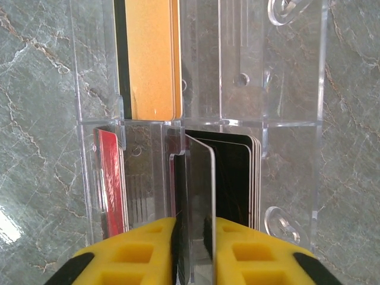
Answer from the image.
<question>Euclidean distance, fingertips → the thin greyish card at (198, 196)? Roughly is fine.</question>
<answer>2 cm</answer>
